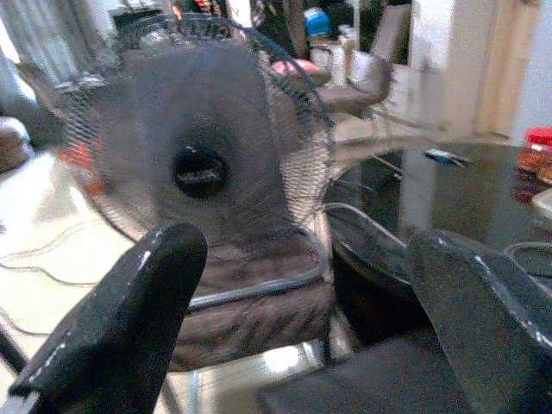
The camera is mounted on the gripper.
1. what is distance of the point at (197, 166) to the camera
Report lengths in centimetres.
55.3cm
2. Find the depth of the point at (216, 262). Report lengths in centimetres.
73.3cm
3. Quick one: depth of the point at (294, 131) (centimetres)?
62.2cm
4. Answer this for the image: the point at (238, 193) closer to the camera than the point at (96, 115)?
No
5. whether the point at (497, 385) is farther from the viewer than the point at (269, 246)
No
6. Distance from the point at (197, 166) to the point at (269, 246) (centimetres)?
27.0cm
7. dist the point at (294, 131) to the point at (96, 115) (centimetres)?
32.0cm
